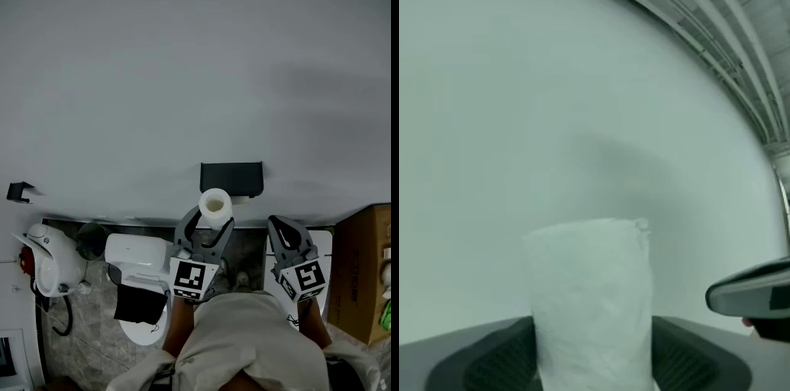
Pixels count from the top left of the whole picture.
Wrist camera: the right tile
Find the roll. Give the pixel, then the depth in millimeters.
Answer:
[590, 328], 54 millimeters

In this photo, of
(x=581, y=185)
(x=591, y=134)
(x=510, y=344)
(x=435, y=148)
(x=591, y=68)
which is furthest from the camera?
(x=591, y=68)

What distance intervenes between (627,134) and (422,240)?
402 mm

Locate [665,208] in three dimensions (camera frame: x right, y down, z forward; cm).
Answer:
(15.8, 2.6, 40.0)

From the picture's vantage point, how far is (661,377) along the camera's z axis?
5.7 cm

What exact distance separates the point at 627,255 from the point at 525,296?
0.19 m

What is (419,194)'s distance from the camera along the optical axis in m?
0.17

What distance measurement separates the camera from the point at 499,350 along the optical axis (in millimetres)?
46

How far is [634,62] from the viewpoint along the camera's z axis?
0.56 meters

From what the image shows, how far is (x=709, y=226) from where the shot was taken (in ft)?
1.64

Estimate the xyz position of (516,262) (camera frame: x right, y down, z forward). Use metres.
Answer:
(-0.098, 0.081, 0.209)

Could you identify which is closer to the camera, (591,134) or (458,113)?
(458,113)

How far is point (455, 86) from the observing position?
0.762 ft

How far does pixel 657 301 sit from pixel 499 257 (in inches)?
11.74

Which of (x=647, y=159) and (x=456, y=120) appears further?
(x=647, y=159)

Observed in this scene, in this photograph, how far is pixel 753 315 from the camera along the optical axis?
0.10 metres

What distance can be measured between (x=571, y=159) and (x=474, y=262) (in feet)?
0.68

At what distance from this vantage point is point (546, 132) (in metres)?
0.29
